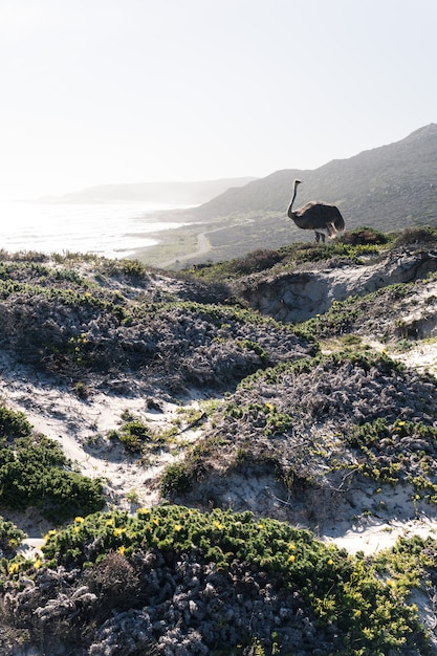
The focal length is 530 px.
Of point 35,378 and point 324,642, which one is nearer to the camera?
point 324,642

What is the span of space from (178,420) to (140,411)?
1.04 m

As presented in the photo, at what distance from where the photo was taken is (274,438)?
34.4 ft

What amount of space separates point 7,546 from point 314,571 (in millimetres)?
4032

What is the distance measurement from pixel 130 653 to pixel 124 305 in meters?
14.0

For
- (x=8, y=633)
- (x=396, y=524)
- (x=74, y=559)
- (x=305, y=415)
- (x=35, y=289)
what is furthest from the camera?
(x=35, y=289)

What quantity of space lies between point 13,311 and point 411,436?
1059cm

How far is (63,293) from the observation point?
1655cm

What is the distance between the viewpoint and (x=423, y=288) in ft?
66.8

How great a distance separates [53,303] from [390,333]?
11.3 meters

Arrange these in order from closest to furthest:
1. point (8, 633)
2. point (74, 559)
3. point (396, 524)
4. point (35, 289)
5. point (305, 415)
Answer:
point (8, 633), point (74, 559), point (396, 524), point (305, 415), point (35, 289)

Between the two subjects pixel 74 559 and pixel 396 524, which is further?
pixel 396 524

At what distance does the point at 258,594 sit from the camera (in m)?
6.16

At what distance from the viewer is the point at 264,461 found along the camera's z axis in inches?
388

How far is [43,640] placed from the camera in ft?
17.7

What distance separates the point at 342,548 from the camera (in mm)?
7699

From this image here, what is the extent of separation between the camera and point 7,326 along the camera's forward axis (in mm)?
14297

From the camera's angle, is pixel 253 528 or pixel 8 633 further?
pixel 253 528

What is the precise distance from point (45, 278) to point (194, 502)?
11866 millimetres

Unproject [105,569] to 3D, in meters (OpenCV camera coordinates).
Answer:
(-1.26, 2.69, 5.93)

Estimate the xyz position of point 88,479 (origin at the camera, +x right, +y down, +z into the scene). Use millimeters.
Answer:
(-2357, 2746, 9664)

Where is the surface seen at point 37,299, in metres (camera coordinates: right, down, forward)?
(-5.25, -0.84, 15.45)

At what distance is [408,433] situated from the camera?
34.6 ft
